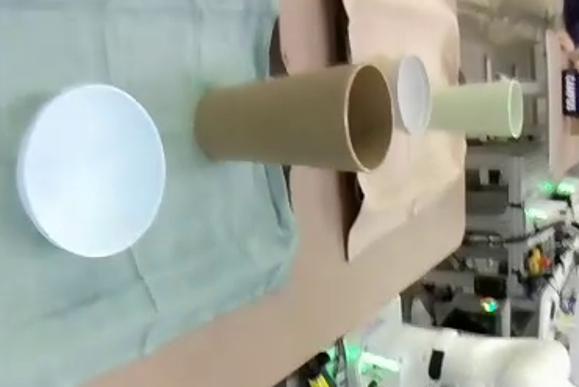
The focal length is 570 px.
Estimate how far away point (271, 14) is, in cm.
58.6
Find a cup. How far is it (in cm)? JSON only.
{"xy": [327, 118], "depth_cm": 43.5}
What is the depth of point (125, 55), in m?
0.44
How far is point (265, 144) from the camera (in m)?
0.47
